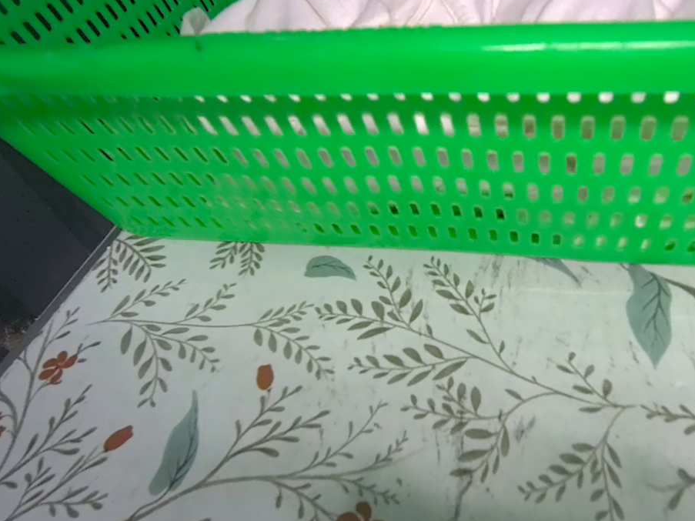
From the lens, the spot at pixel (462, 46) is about 102mm away.
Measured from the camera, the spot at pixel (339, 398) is 177mm away.
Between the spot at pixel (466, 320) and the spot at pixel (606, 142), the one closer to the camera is the spot at pixel (606, 142).
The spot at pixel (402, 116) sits 136mm from the camera.
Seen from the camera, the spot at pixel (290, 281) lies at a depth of 219mm.
